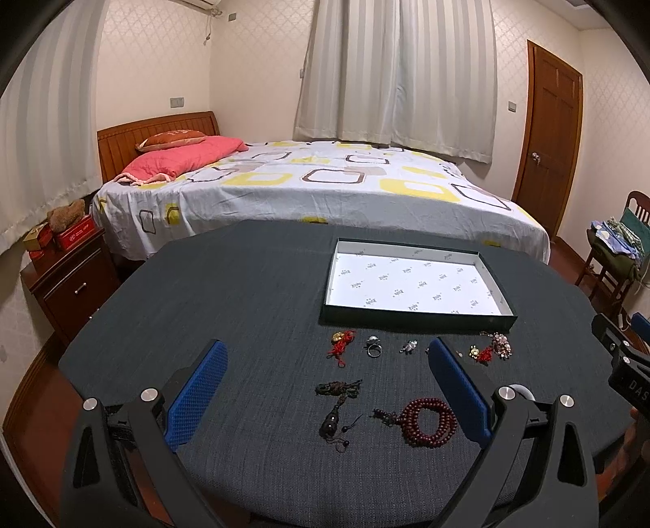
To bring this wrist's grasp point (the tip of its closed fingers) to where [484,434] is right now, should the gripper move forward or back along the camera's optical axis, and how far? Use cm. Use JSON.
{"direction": "back", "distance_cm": 7.7}

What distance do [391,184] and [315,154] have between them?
711mm

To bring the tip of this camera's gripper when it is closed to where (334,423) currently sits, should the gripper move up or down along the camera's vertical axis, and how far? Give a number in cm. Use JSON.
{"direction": "down", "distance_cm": 12.7}

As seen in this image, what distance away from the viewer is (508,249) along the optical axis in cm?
66.0

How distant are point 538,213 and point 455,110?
1.36 meters

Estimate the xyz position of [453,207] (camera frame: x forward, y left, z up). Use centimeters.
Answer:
(65.3, -37.2, 19.0)

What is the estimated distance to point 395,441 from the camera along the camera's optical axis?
217mm

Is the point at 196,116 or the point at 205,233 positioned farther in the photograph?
the point at 196,116

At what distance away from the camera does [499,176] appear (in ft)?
5.74

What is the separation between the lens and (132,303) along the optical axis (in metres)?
0.38

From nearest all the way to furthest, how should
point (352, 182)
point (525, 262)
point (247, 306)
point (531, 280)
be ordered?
point (247, 306) < point (531, 280) < point (525, 262) < point (352, 182)

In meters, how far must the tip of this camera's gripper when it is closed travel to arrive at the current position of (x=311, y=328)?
0.23

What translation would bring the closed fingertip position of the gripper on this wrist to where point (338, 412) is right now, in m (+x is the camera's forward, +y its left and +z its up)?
(0.115, -0.011, -0.121)

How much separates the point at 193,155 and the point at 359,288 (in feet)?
4.04

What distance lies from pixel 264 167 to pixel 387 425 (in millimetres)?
1058

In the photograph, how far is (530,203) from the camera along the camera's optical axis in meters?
1.77

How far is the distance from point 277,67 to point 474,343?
2.31 m

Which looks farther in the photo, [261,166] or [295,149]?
[295,149]

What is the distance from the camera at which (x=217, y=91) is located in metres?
1.69

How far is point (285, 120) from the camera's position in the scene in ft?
6.01

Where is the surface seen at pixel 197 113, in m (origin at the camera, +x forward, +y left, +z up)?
(1.612, 1.130, 1.372)

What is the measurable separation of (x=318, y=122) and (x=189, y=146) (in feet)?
3.47

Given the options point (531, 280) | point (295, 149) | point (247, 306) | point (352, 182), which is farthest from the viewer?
point (295, 149)

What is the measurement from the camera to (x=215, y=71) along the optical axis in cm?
156.8

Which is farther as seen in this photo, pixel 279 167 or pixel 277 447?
pixel 279 167

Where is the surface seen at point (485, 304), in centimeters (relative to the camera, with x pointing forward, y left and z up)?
(39.7, -29.5, -6.2)

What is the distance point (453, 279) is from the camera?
0.46 metres
